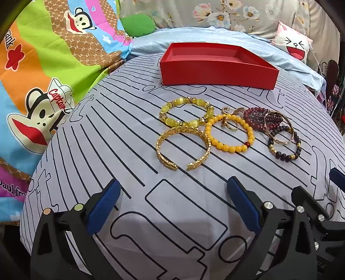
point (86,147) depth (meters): 0.161
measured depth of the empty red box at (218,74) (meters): 0.210
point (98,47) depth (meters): 0.376
